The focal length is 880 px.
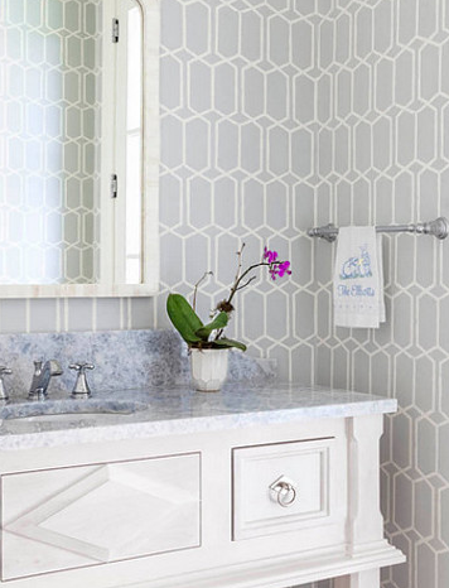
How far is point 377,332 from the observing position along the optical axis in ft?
7.34

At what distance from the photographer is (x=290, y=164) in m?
2.41

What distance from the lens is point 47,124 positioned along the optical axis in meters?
2.03

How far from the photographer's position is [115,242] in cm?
211

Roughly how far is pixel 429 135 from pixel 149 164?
672 mm

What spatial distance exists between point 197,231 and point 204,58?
1.45 ft

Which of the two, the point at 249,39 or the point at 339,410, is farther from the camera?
the point at 249,39

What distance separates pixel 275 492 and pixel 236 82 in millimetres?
1103

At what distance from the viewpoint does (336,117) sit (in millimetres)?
2398

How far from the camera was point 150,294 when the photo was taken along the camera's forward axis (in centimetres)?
216

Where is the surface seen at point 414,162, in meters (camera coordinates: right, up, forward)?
(0.46, 0.32, 2.12)

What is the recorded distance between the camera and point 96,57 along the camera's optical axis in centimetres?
209

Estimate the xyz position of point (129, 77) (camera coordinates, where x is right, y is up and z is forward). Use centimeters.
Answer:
(-23, 52, 214)

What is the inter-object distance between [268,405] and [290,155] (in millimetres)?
853

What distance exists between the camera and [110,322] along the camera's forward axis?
213cm

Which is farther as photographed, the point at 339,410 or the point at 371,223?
the point at 371,223

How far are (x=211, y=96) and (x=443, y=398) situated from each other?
96 cm

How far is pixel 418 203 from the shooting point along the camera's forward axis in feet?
6.92

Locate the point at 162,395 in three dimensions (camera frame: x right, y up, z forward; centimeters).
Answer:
(-14, -23, 202)

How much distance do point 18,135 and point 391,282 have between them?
96 cm

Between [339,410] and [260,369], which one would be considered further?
[260,369]
